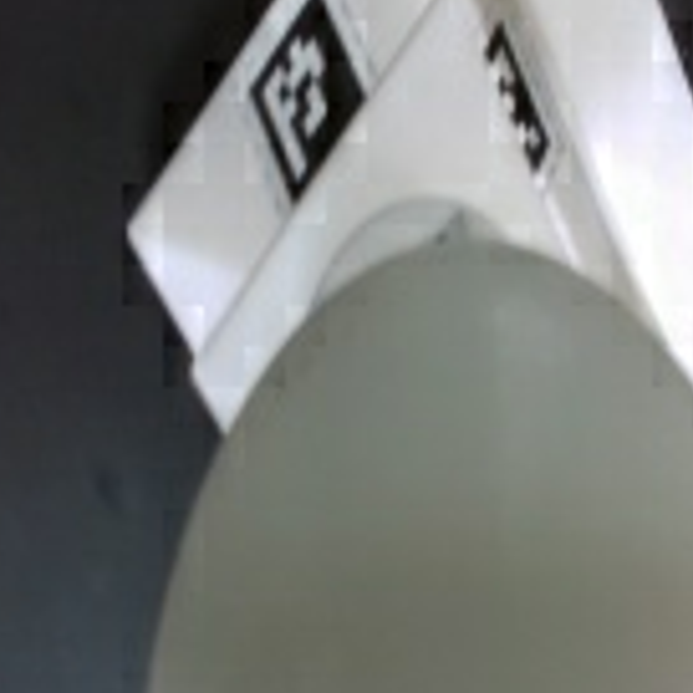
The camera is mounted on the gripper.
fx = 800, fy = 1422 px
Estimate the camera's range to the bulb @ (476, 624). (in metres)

0.066

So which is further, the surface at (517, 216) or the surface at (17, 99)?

surface at (17, 99)

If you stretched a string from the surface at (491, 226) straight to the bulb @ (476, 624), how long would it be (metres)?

0.076

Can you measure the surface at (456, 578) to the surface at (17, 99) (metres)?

0.157

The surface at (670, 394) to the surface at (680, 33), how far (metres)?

0.142

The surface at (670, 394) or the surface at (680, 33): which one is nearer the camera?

surface at (670, 394)

